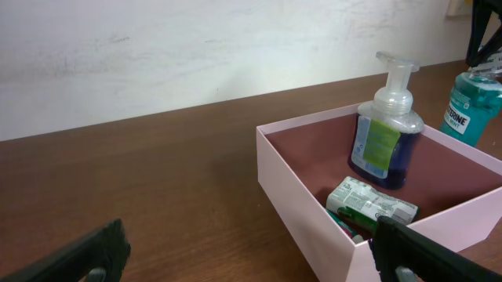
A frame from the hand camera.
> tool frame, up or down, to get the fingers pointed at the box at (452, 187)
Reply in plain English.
You'd move down.
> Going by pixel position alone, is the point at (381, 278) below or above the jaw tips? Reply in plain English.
In the camera image, the point at (381, 278) is below the jaw tips.
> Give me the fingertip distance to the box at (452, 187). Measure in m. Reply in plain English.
I'd put it at 0.30 m.
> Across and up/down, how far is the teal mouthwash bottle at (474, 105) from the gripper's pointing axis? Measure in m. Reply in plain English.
It's 0.29 m right and 0.03 m down.
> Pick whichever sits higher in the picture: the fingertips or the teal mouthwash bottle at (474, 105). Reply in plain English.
In the picture, the teal mouthwash bottle at (474, 105) appears higher than the fingertips.
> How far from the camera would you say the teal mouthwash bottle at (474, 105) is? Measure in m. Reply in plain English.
It's 0.32 m away.
